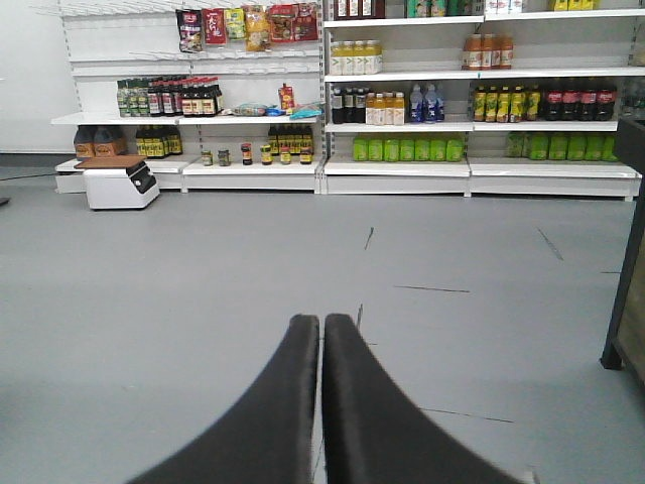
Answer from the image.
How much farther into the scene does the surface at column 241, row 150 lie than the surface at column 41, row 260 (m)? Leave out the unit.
0.86
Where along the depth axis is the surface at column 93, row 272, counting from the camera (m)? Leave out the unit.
2.28
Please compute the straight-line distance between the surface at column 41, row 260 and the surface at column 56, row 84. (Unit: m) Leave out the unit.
1.85
